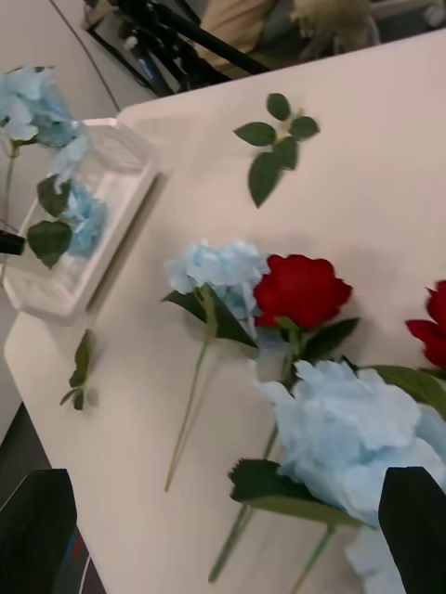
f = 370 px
Would the red flower @ (304,291) need a longer hook than the blue flower @ (343,438) to pull it in to the camera?
yes
Dragging both straight at the camera, does the red flower @ (304,291) reach it after the blue flower @ (343,438)?
yes
If the robot must leave behind whichever item appears nearer the bottom of the photo, which of the blue flower @ (343,438) or the red flower @ (304,291) does it take?
the red flower
